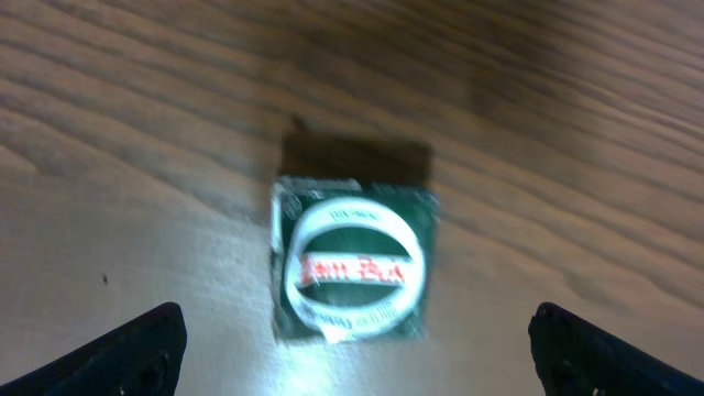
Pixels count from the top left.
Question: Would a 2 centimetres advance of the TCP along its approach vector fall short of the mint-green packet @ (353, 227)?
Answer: Yes.

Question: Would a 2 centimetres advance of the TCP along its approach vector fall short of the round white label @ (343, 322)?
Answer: Yes.

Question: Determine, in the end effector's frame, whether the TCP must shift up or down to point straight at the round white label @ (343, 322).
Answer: Down.

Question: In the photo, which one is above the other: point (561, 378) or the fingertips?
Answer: The fingertips.

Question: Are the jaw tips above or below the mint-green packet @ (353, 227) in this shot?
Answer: Below.

